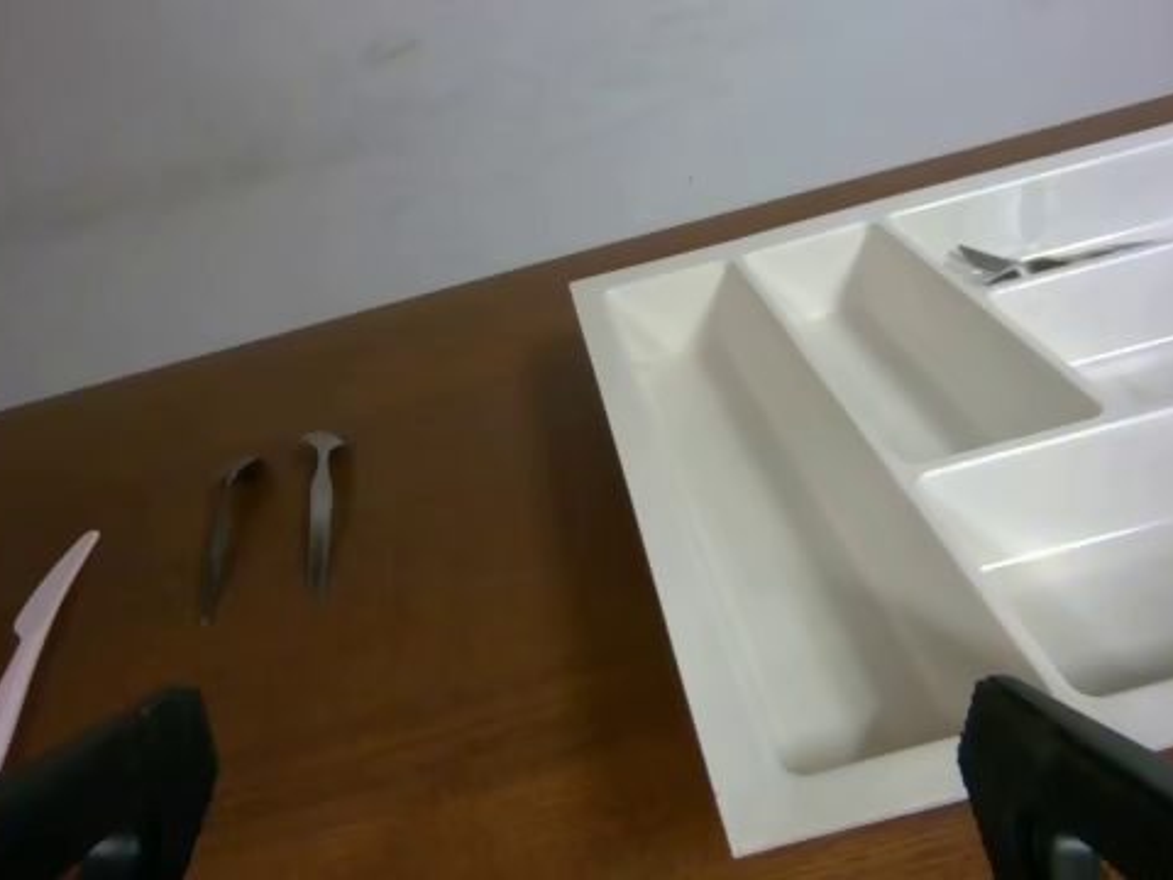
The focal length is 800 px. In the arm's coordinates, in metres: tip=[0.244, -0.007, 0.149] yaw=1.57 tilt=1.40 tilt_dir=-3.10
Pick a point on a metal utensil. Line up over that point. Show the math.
Metal utensil: pixel (316, 438)
Going straight down, the gripper lands: below the image
Error right in the image ≈ -0.201 m
Error up in the image ≈ 0.322 m
Image right, in the arm's axes = (cos(yaw), sin(yaw)) = (cos(1.57), sin(1.57)) = (0.001, 1.000)
Image up, in the arm's axes = (-sin(yaw), cos(yaw)) = (-1.000, 0.001)
Move = error right × image right + error up × image up = -0.201 × (0.001, 1.000) + 0.322 × (-1.000, 0.001) = (-0.322, -0.201) m
Goal = tip + move = (0.244, -0.007) + (-0.322, -0.201) = (-0.078, -0.208) m
Distance to move = √((-0.322)² + (-0.201)²) = 0.380 m
Already lined up (within 0.02 m)? 0.380 ≥ 0.02, so no
